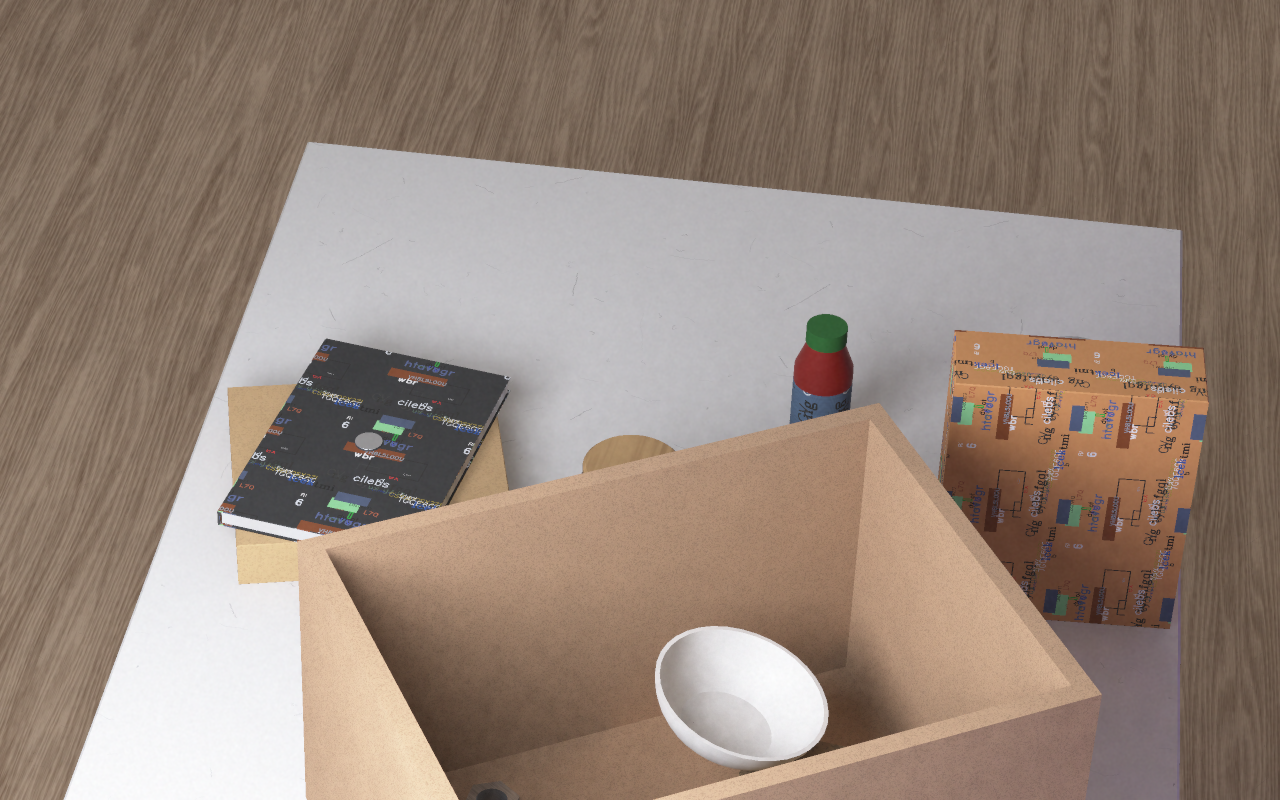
Estimate the distance between the camera and the box @ [1078, 467]. Answer in metres. Just the number.

2.34

Grasp planning: width of the bowl? Answer in metres. Just the number.

0.11

Estimate how far from the lens the book is. Answer in metres. Just the number.

2.44

